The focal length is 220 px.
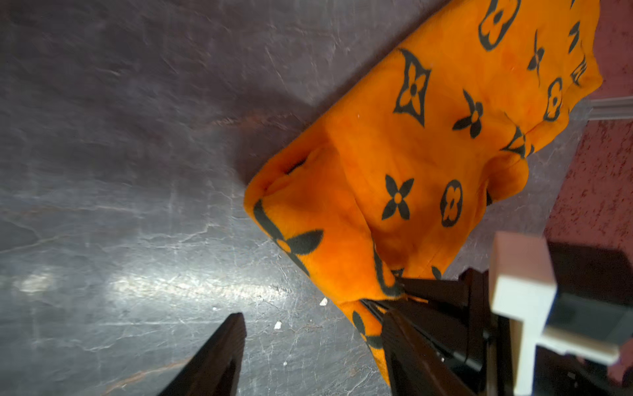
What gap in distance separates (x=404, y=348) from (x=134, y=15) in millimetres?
185

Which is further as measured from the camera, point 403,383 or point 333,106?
point 333,106

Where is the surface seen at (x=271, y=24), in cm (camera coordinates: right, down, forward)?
(-2.8, -10.5, 14.4)

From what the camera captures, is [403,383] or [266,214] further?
[266,214]

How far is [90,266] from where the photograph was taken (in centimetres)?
12.4

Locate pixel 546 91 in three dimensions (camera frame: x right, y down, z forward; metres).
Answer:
(0.319, -0.135, 0.304)

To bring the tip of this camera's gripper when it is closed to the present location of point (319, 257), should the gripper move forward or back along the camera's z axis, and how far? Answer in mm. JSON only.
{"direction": "forward", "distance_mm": 42}

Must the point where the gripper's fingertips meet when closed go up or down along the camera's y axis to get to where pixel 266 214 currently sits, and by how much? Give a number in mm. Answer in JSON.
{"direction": "up", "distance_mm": 40}

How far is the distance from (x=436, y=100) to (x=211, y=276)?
253 millimetres

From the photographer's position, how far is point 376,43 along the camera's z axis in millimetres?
190

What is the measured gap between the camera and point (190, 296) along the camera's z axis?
155mm

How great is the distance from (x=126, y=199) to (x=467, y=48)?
1.031ft

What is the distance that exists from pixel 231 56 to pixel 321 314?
21.8 centimetres

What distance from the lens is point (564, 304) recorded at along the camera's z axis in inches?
3.78

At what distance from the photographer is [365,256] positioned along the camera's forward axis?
0.154m

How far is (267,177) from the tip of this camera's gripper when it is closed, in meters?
0.088

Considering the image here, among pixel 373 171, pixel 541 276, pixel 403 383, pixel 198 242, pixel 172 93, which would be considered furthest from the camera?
pixel 373 171

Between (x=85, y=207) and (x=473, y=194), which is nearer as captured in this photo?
(x=85, y=207)

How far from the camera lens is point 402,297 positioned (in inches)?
7.14

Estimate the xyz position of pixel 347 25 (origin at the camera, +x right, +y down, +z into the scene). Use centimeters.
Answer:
(2.6, -12.4, 17.2)

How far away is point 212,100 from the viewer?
13.7cm

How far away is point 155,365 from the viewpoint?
0.501 feet

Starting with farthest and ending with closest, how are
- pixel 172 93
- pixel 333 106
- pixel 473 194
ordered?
pixel 473 194, pixel 333 106, pixel 172 93

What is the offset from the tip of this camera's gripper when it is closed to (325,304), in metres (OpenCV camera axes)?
(0.011, 0.051, 0.127)

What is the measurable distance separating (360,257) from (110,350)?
166 mm

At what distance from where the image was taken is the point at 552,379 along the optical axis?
0.481ft

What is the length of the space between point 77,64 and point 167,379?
0.623ft
